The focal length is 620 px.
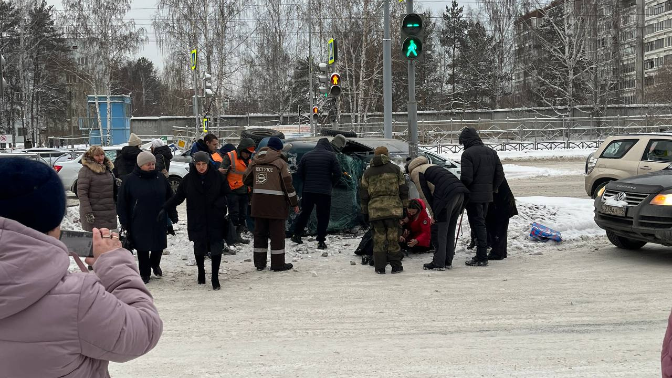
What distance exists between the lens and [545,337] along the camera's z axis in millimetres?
5652

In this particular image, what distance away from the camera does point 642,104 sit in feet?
167

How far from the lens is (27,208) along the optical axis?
6.21 feet

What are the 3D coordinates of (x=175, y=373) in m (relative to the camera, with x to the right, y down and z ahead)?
(-1.25, 1.44, 4.86)

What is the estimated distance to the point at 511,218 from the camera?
37.6 ft

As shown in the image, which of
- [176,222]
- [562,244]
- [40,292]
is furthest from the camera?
[562,244]

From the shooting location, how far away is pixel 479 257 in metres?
9.22

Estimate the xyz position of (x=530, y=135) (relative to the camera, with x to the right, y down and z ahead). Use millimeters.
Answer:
(13376, -3701, 42938)

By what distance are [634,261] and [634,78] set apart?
66812 millimetres

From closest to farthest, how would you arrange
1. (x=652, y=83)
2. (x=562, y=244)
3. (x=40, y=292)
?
1. (x=40, y=292)
2. (x=562, y=244)
3. (x=652, y=83)

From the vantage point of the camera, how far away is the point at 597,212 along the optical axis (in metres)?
9.73

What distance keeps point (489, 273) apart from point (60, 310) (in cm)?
750

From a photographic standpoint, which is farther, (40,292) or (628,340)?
(628,340)

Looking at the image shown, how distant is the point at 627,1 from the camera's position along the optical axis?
78000 millimetres

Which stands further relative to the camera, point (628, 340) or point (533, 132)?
point (533, 132)

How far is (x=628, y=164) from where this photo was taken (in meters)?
13.3

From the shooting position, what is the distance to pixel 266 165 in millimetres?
9070

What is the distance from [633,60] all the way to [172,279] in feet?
241

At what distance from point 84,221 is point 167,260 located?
5.07 feet

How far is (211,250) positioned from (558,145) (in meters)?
34.3

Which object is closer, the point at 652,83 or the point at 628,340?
the point at 628,340

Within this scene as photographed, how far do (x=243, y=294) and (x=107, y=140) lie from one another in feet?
147

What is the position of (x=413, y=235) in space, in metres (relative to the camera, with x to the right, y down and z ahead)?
(1.24, 0.74, 9.95)
